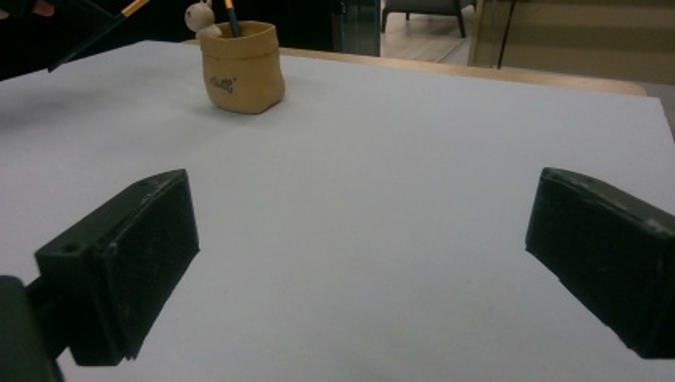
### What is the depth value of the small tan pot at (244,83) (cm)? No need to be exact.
About 35 centimetres

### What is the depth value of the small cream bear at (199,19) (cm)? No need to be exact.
About 33 centimetres

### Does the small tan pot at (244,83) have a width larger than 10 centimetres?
No

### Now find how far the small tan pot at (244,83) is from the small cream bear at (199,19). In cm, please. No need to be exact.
About 7 centimetres

